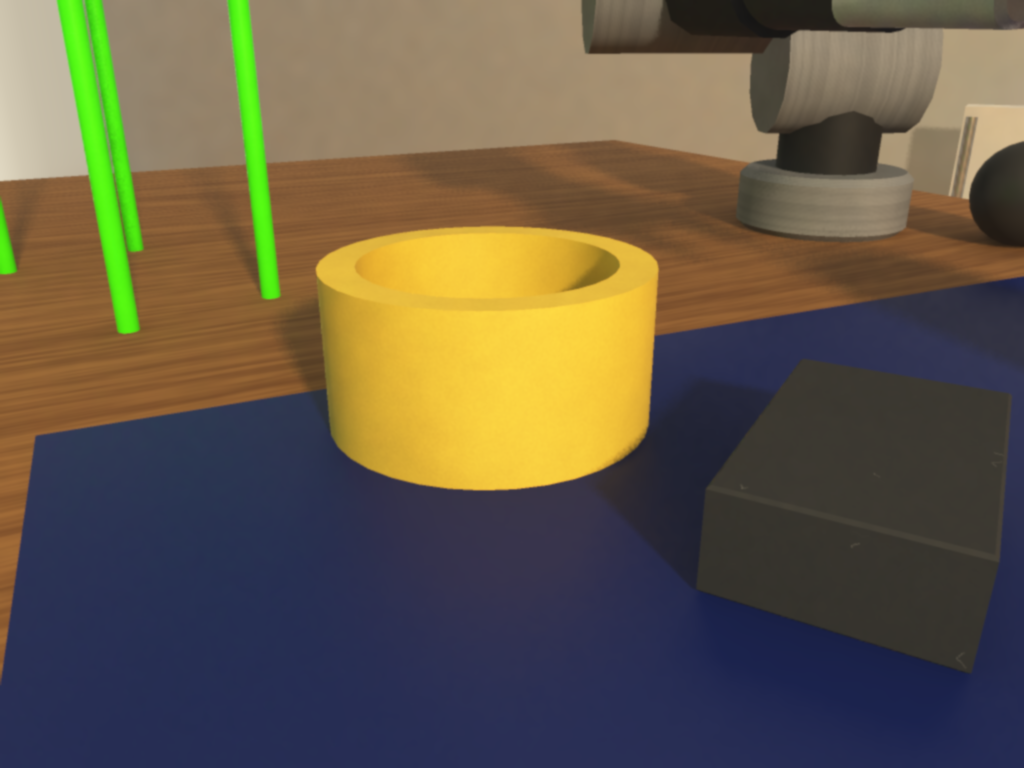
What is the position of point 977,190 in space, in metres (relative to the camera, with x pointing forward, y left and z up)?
(0.464, -0.253, 0.105)

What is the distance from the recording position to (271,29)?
146.87 inches

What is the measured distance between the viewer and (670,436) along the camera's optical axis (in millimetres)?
249

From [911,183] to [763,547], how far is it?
396 millimetres

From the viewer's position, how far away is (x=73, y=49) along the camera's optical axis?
298 millimetres

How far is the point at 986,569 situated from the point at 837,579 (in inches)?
1.00

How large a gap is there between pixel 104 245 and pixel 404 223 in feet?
0.767

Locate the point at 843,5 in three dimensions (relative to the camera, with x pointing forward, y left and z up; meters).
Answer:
(0.273, -0.106, 0.121)

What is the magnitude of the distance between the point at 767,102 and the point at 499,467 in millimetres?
365

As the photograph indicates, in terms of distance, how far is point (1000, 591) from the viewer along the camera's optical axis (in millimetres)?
179

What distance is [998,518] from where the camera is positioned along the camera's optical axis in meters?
0.157

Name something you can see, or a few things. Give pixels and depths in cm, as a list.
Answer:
- box (865, 510): 16.0 cm

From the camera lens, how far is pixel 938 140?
8.364ft

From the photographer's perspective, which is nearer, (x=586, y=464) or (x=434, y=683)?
(x=434, y=683)

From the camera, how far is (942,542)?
0.492 ft

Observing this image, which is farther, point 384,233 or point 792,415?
point 384,233

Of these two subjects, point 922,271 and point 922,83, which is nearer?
point 922,271

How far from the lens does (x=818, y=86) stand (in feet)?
1.515
